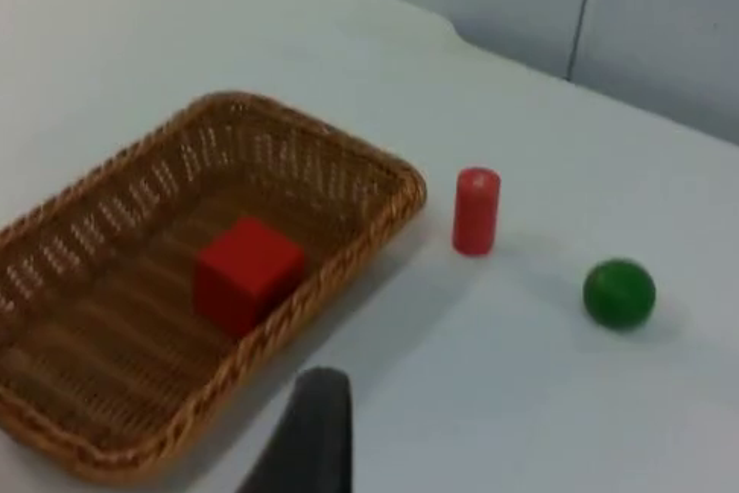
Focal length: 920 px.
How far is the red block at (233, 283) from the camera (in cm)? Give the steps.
Real size ≈ 7.0 cm
Endpoints: (202, 314), (283, 236)
Size in the image = sqrt((283 - 202)^2 + (314 - 236)^2) = 112 px
Depth = focal length * real size / size in the image = 920 * 7.0 / 112 = 57.5 cm
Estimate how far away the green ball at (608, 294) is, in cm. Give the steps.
Real size ≈ 4.3 cm
Endpoints: (583, 294), (656, 294)
Size in the image = 656 - 583 = 73 px
Depth = focal length * real size / size in the image = 920 * 4.3 / 73 = 54.2 cm
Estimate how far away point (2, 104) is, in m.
0.788
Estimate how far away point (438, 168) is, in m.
0.726
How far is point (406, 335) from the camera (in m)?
0.589
